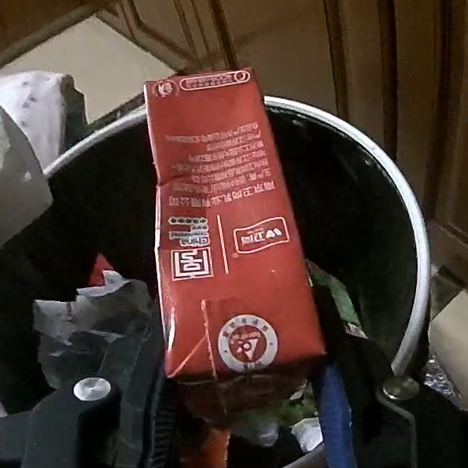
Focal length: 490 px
* **the red carton aperture needed (cm):** 3.1
* **camera depth of the bin (cm):** 17.2
* **camera-to-red carton distance (cm):** 10.9
